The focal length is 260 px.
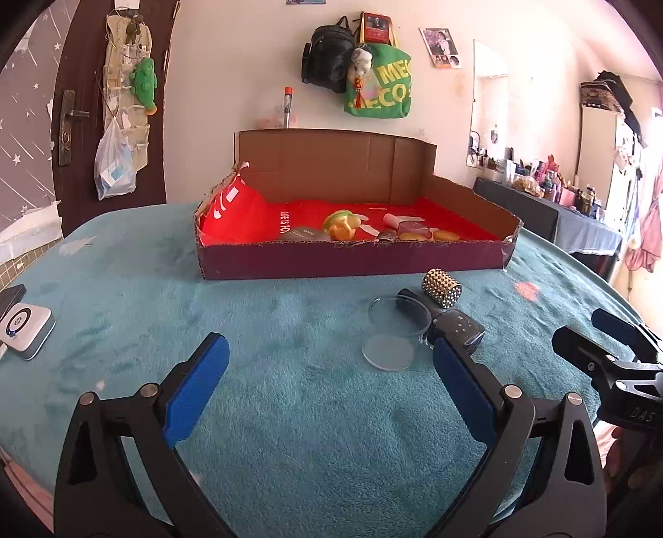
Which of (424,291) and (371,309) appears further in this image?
(424,291)

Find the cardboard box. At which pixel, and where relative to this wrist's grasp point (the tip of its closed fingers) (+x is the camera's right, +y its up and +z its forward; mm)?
[352, 261], offset (22, 37, 100)

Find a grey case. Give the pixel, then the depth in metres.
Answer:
[307, 234], 0.273 metres

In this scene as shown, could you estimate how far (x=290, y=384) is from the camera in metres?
0.133

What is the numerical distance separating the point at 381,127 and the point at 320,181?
97.1 cm

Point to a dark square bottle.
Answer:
[456,327]

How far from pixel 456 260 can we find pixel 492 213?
11.4 cm

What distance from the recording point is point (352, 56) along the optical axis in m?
0.835

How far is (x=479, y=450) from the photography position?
90mm

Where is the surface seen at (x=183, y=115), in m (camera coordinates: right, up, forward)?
(-0.776, 0.793, 1.033)

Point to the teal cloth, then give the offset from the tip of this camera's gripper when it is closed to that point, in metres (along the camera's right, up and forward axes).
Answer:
[290, 414], offset (-0.020, -0.043, -0.015)

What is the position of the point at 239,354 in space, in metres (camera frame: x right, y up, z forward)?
(-0.057, -0.058, 0.148)

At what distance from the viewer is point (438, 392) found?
12.9 centimetres

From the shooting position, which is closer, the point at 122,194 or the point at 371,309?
the point at 371,309

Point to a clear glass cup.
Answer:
[400, 327]

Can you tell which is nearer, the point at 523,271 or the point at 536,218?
the point at 523,271

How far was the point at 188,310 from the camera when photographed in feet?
0.590

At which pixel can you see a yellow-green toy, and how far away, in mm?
(341, 224), 277 mm

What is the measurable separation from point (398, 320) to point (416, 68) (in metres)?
1.442

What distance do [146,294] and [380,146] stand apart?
0.431 meters

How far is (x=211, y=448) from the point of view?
0.089 meters

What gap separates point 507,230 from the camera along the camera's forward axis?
0.268 metres

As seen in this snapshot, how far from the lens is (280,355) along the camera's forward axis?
0.499 feet
